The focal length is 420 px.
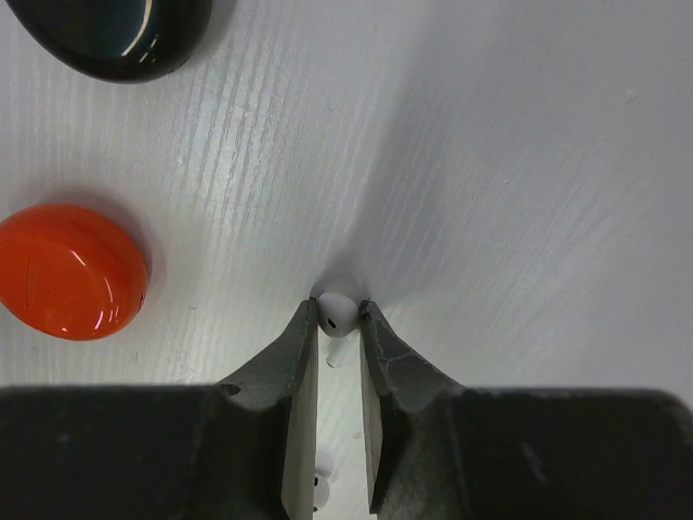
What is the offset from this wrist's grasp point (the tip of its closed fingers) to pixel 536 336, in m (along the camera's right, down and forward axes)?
(0.070, 0.010, 0.003)

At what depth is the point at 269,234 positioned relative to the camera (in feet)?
0.46

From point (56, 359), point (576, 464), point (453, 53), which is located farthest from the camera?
point (56, 359)

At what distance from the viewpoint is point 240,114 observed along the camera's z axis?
0.403 ft

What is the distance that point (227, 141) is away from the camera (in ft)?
0.42

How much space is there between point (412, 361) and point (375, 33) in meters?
0.08

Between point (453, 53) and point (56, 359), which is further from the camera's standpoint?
point (56, 359)

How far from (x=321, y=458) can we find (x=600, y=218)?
0.15m

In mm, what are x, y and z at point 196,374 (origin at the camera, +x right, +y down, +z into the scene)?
(-62, 46, 173)

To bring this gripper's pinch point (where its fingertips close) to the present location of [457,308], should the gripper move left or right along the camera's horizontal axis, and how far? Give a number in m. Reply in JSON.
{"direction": "right", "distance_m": 0.041}

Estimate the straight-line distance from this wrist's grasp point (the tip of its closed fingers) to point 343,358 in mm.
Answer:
23

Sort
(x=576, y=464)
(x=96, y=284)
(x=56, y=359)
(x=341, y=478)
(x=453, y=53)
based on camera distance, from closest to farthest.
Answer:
(x=576, y=464)
(x=453, y=53)
(x=96, y=284)
(x=56, y=359)
(x=341, y=478)

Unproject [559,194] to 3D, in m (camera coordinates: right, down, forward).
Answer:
(0.064, -0.020, 0.127)

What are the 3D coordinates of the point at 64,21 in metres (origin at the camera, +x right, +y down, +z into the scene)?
(-0.066, -0.056, 0.098)

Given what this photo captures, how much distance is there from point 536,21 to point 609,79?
0.03 m

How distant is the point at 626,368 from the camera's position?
15.6 cm

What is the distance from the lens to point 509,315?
0.15 metres

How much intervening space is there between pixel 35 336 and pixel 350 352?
0.422ft

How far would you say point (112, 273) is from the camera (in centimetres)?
13.2

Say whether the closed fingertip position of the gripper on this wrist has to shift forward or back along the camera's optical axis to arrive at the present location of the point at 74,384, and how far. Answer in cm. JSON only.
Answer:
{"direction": "forward", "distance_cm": 3.3}

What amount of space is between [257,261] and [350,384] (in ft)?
0.21

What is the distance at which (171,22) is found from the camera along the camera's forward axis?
0.321 ft

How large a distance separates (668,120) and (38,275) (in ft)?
0.63

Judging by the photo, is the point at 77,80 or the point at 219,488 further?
the point at 77,80

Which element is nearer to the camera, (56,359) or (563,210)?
(563,210)

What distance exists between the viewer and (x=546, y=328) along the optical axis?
15.0cm

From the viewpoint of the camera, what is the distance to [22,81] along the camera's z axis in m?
0.12
